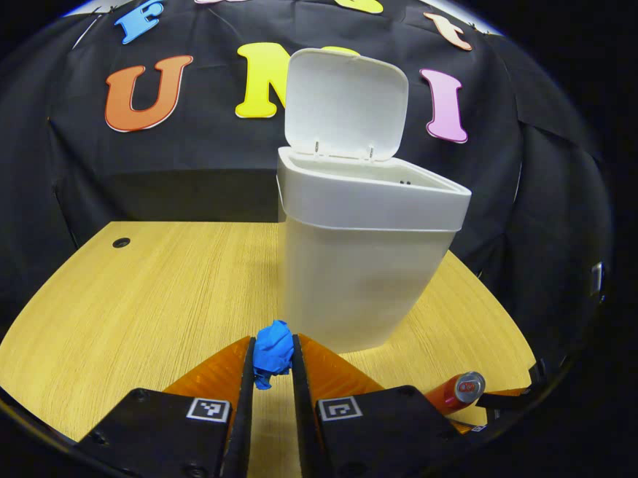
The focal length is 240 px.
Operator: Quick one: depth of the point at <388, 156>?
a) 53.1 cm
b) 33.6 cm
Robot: b
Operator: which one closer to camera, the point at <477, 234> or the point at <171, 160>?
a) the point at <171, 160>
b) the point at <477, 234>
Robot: a
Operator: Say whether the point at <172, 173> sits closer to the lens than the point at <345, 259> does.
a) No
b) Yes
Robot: a
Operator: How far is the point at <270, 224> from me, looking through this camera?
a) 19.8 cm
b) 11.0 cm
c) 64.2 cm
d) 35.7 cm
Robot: c
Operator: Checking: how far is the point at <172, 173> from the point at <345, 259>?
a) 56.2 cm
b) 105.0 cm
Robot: a
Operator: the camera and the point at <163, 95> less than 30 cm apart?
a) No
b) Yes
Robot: a
